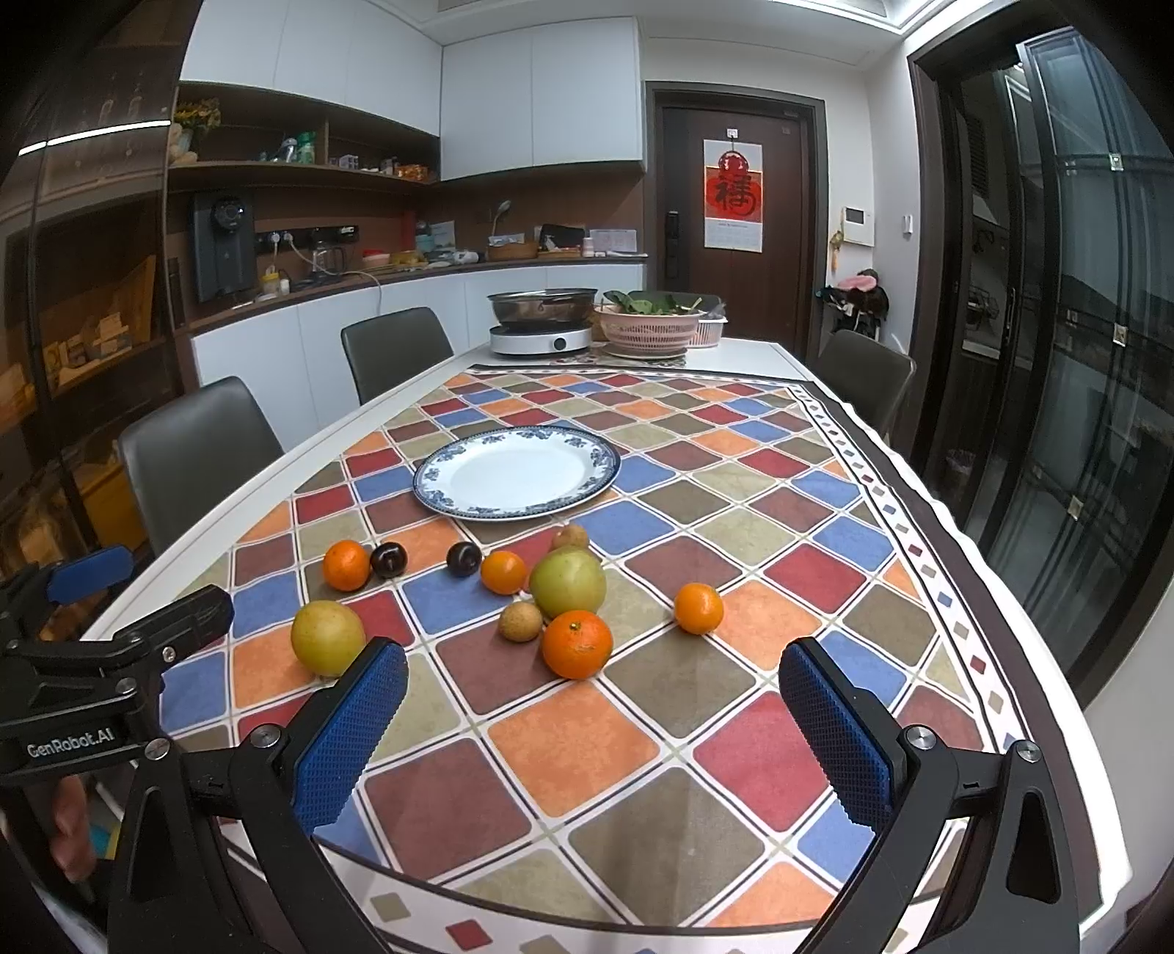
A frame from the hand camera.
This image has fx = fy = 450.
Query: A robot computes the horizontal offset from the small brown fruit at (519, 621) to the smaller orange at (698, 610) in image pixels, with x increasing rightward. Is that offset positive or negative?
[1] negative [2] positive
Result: [2]
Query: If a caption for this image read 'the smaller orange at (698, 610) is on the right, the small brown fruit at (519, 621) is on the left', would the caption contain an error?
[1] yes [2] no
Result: [2]
